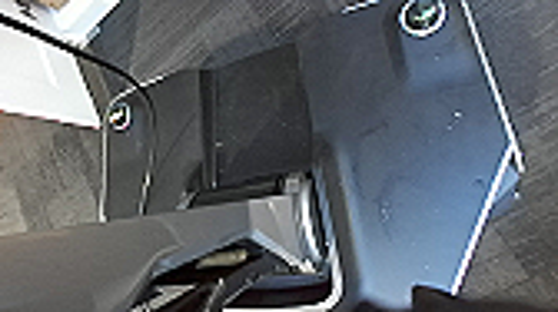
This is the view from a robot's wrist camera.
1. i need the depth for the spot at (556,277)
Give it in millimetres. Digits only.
481
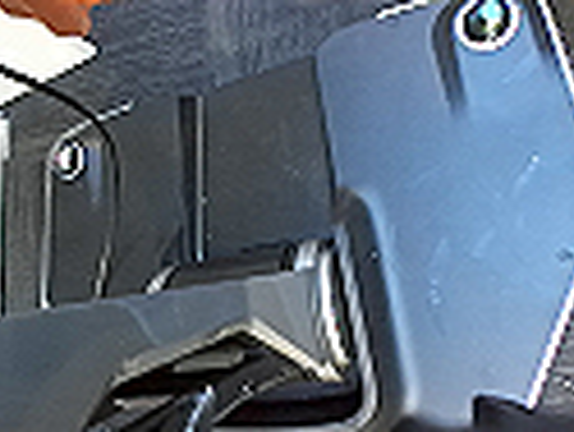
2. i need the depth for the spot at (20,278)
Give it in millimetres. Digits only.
881
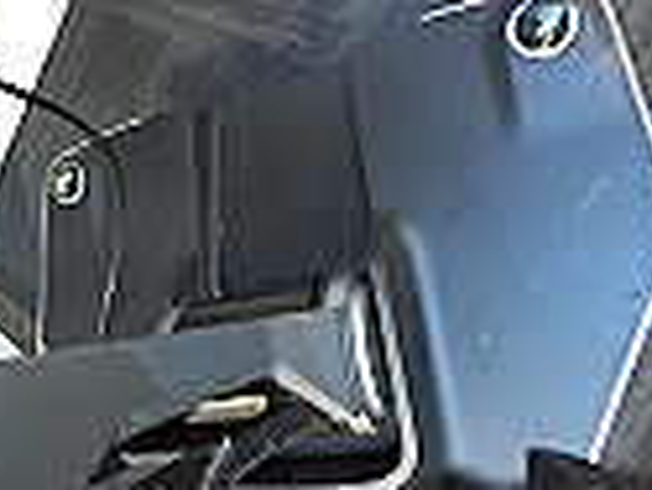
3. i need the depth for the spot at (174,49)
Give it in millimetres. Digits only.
779
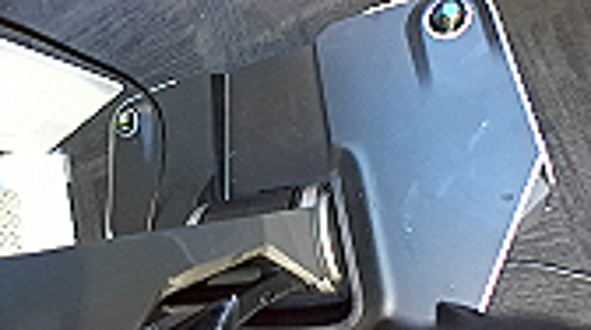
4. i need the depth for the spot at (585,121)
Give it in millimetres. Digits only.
488
